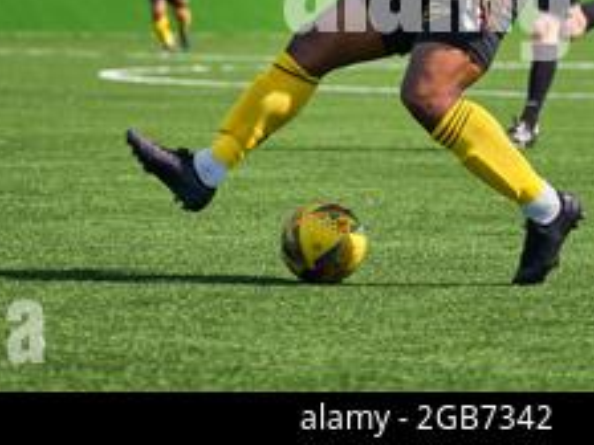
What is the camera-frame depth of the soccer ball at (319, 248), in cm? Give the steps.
Edges: (279, 243), (369, 243)
Real size parallel to the image plane: about 33.3 cm
Apparent size = 369 - 279 = 90 px
Focal length: about 2750 px
Depth = focal length * real size / apparent size = 2750 * 33.3 / 90 = 1017.5 cm
